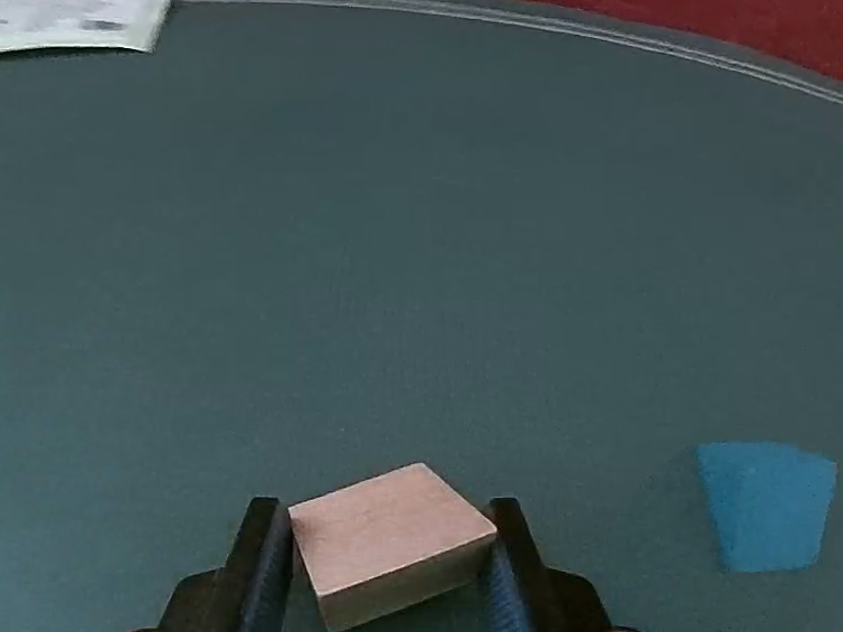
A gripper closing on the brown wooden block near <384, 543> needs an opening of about 3.1 centimetres.
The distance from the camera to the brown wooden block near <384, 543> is 11.1 centimetres.
